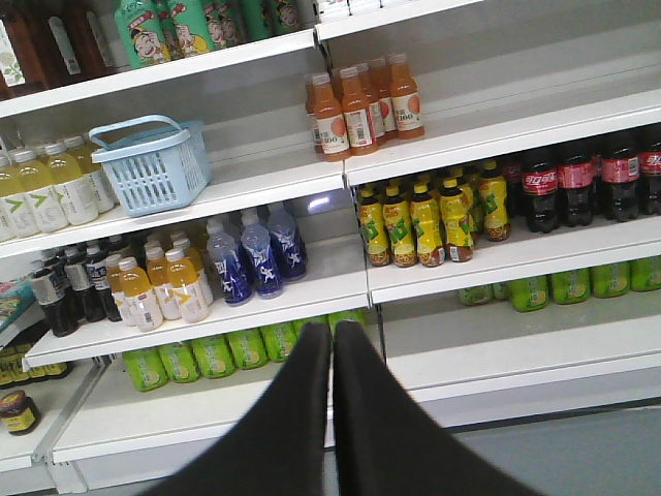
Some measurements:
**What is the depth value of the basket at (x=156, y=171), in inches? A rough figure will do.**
42

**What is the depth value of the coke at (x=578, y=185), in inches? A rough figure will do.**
48

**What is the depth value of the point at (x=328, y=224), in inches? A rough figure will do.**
60

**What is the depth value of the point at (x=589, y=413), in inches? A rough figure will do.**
49

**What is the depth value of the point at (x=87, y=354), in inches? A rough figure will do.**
51

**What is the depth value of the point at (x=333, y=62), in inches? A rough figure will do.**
53

